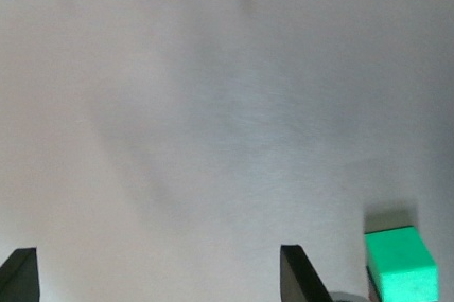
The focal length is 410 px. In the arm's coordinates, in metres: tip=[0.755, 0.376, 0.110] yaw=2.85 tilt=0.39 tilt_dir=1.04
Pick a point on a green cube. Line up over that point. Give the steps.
Green cube: pixel (402, 267)
Spot straight below the gripper: (184, 121)
Error right in the picture ~ 0.142 m
Error up in the picture ~ -0.086 m
Picture right, in the arm's axes = (cos(yaw), sin(yaw)) = (cos(2.85), sin(2.85)) = (-0.958, 0.287)
Picture up, in the arm's axes = (-sin(yaw), cos(yaw)) = (-0.287, -0.958)
Move = error right * picture right + error up * picture up = 0.142 * (-0.958, 0.287) + (-0.086) * (-0.287, -0.958) = (-0.111, 0.123) m
New position = tip + move = (0.755, 0.376) + (-0.111, 0.123) = (0.644, 0.499) m
Distance to move = sqrt((-0.111)**2 + 0.123**2) = 0.166 m
Lined up before moving (within 0.02 m)? 0.166 >= 0.02, so no
